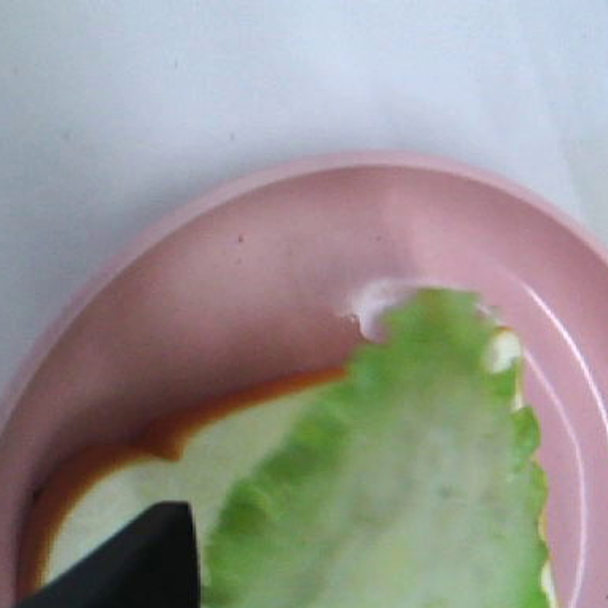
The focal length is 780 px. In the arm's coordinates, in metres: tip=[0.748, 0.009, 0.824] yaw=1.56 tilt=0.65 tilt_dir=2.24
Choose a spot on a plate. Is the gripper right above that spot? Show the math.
Plate: at (260, 282)
Spot straight below the gripper: (270, 497)
Offset right in the picture ≈ 0.005 m
Offset up in the picture ≈ 0.049 m
Picture right, in the arm's axes = (cos(yaw), sin(yaw)) = (cos(1.56), sin(1.56)) = (0.011, 1.000)
Picture up, in the arm's axes = (-sin(yaw), cos(yaw)) = (-1.000, 0.011)
Move = offset right * picture right + offset up * picture up = 0.005 * (0.011, 1.000) + 0.049 * (-1.000, 0.011) = (-0.049, 0.006) m
New position = tip + move = (0.748, 0.009) + (-0.049, 0.006) = (0.699, 0.015) m
Length of the move = sqrt((-0.049)^2 + 0.006^2) = 0.049 m
Lined up (within 0.02 m)? 0.049 >= 0.02, so no
